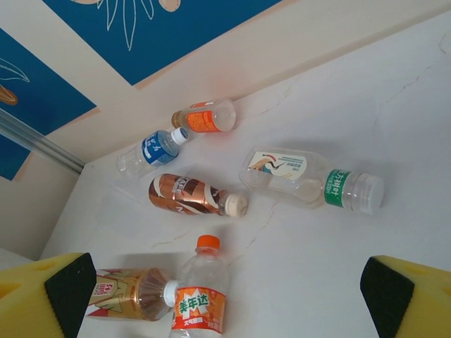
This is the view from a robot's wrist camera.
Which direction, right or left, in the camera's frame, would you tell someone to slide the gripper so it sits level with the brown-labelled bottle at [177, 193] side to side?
Left
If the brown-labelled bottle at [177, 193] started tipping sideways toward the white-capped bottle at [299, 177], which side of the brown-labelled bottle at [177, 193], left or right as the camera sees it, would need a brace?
Right
